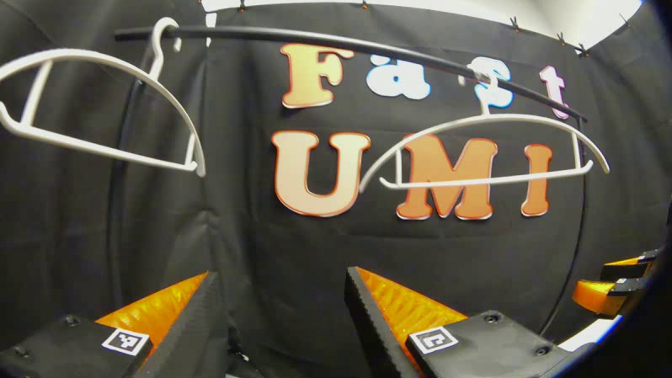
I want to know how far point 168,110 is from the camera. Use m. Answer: approx. 0.656 metres
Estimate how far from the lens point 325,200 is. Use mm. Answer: approx. 853 millimetres
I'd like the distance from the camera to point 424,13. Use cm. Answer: approx. 96.0 centimetres
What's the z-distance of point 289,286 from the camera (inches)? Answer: approx. 34.9 inches
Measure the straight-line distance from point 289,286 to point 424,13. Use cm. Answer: approx. 142.0 centimetres
